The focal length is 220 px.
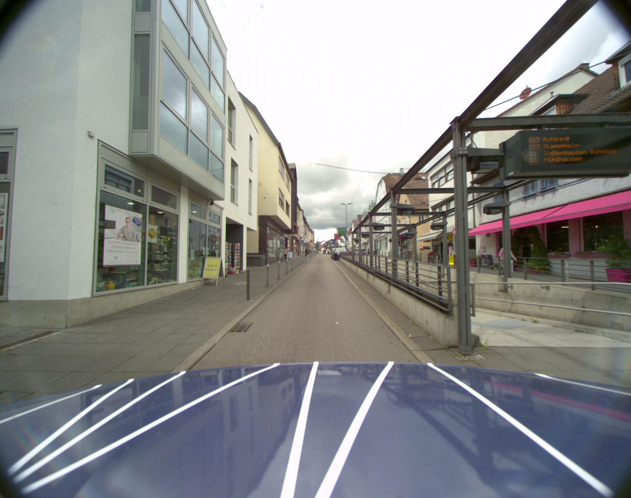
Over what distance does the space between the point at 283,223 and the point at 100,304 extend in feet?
61.4

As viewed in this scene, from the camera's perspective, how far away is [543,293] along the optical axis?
187 inches

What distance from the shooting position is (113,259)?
514 centimetres

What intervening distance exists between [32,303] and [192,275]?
4.12 metres

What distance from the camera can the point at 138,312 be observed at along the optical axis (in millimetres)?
5685

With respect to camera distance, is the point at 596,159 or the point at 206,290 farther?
the point at 206,290

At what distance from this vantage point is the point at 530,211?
12.4 m

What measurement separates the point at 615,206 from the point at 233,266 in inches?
662

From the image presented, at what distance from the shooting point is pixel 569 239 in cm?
1074

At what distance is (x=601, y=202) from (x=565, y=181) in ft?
32.5

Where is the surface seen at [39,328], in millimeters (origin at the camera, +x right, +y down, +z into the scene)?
(-5141, 1421, 4110)

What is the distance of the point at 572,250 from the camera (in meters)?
10.6

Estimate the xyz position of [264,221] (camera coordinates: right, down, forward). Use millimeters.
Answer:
(-4567, -2577, 19382)

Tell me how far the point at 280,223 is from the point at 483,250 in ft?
59.1

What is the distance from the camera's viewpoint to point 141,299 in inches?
234

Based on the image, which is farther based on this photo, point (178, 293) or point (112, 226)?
point (178, 293)

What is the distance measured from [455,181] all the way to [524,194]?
14.8 metres

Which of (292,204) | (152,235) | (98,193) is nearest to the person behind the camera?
(98,193)

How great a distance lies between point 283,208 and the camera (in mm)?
23338

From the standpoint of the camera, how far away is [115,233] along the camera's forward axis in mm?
5223

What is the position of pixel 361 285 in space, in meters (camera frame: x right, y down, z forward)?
(1.79, 1.36, 8.91)

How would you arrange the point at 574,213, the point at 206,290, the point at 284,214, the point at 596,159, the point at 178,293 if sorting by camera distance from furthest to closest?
the point at 284,214 > the point at 574,213 > the point at 206,290 > the point at 178,293 > the point at 596,159

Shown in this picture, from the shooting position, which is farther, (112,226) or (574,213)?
(574,213)
